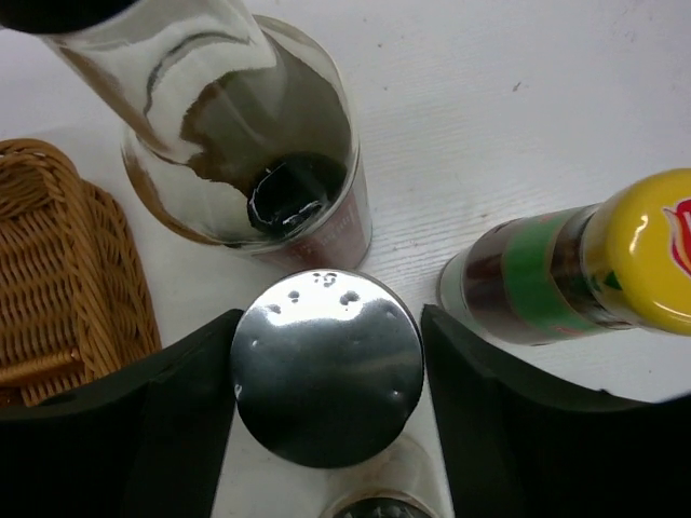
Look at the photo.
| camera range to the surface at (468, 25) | 29 centimeters. |
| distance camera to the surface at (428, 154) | 28 centimeters. |
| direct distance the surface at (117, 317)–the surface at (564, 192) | 28 centimeters. |
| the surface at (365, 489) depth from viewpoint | 18 centimeters. |
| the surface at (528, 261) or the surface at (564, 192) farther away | The surface at (564, 192). |
